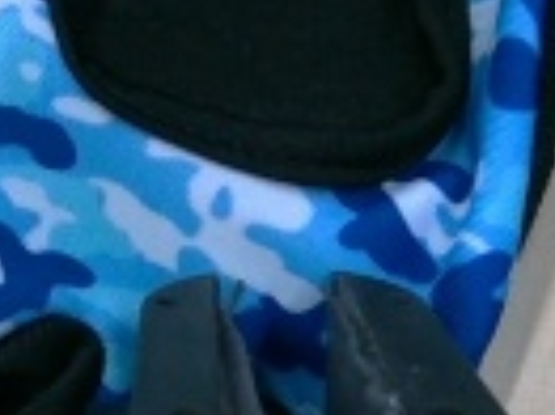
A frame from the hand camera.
What's the straight distance from the surface at <69, 61> over to the surface at <336, 167>? (in cm) Round it. -> 3 cm
Based on this photo, what's the distance between the surface at <180, 336> and the surface at <222, 65>? (in cm) Round it. -> 3 cm
How far away does the surface at <180, 336> sit from the point where this was shot? (in cm) Round it. -> 8 cm
Please report the distance between the lens and the surface at <222, 65>. (in cm) Round it. -> 10 cm
What's the range from the camera to the surface at <69, 61>? (in cm) Round it. -> 10 cm
Where along the depth axis is the surface at <336, 167>, counting from the camera? (in cm) Round it. -> 9 cm
the surface at <285, 298> further than 6 cm from cam
(yes/no) -> yes
How far off is the surface at <285, 298> from the surface at <184, 311>? (in cm) Round it. -> 1 cm
